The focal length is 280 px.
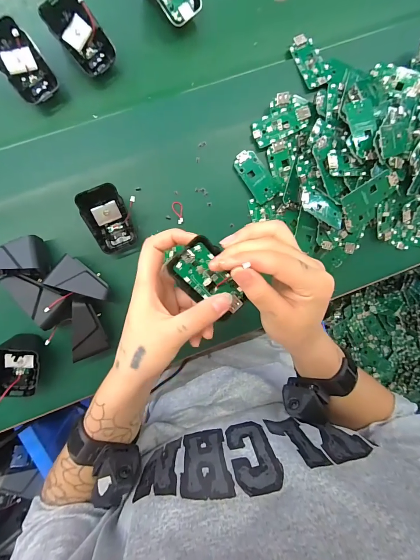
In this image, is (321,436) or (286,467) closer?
(286,467)

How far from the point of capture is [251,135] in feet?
1.104

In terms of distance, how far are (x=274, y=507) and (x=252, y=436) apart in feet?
0.216

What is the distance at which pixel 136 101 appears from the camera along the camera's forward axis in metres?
0.331

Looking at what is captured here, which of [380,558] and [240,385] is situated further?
[240,385]

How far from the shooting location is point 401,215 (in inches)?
14.36

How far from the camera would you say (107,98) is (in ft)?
1.080

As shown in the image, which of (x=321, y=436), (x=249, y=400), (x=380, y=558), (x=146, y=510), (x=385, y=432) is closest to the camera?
(x=380, y=558)

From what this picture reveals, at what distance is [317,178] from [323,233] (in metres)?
0.065

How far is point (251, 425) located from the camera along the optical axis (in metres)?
0.294

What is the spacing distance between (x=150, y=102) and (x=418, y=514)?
0.450 meters

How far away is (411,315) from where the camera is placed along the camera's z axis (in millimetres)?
756

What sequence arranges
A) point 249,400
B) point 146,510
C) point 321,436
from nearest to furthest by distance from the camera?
point 146,510, point 321,436, point 249,400

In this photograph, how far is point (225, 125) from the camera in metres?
0.336

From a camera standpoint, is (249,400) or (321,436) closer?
(321,436)

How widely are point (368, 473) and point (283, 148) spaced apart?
33.4cm

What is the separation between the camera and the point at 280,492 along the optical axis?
0.225m

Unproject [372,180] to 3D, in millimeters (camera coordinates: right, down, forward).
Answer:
(181, -111, 314)

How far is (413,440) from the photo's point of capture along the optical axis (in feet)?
0.919

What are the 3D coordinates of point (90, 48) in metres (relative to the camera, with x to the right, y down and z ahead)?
(-0.129, -0.250, 0.304)

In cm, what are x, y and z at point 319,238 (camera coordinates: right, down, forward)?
(13.3, -5.0, 34.2)

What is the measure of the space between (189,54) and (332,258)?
30.3cm

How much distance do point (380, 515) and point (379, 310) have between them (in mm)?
626
